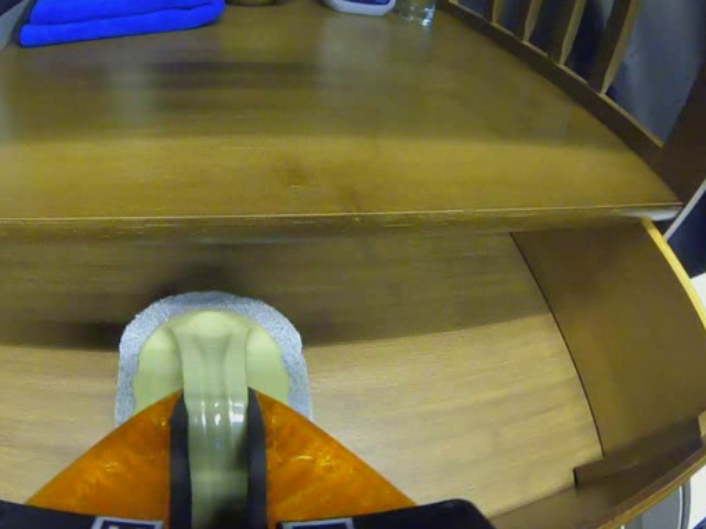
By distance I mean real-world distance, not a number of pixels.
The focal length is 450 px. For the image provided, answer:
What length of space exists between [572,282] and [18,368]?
13.01 inches

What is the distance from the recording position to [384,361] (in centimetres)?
24.3

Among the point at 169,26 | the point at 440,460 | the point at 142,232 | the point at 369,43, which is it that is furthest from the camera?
the point at 369,43

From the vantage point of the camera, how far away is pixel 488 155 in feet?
0.617

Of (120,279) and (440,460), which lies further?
(120,279)

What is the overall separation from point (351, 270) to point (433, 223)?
0.439 ft

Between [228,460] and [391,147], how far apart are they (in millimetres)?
141

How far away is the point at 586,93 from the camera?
26.3 centimetres

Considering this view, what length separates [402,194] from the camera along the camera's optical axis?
0.155 m

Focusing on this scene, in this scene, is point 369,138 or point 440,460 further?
point 440,460

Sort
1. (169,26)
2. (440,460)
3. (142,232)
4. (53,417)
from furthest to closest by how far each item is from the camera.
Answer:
(169,26) → (440,460) → (53,417) → (142,232)

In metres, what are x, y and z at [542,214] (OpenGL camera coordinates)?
(0.076, 0.020, -0.168)

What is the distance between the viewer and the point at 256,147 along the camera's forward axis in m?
0.158

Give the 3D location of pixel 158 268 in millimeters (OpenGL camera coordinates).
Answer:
(-113, -4, -249)

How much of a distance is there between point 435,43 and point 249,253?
22.5 cm

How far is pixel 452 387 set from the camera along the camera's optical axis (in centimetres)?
23.9

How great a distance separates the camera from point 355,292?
0.271 m

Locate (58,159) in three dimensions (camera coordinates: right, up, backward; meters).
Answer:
(-0.103, 0.042, -0.132)

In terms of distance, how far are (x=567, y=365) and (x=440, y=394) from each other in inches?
3.79

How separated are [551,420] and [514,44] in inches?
12.44

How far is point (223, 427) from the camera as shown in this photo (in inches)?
4.86

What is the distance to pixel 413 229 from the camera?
152 mm
